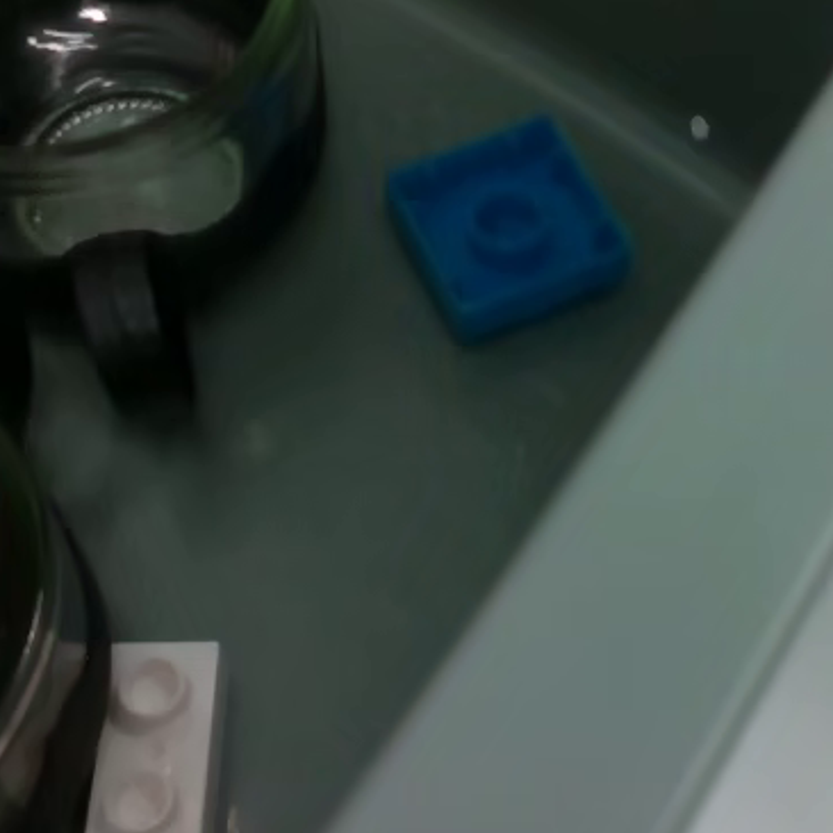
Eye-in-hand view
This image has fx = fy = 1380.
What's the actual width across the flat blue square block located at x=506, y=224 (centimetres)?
Close to 3.4 cm.
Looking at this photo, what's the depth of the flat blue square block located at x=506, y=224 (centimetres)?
23.7 cm or so.
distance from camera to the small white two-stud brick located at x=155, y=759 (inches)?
About 7.6 in from the camera.
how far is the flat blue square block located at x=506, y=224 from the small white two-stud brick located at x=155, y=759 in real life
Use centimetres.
That's roughly 10.5 cm.
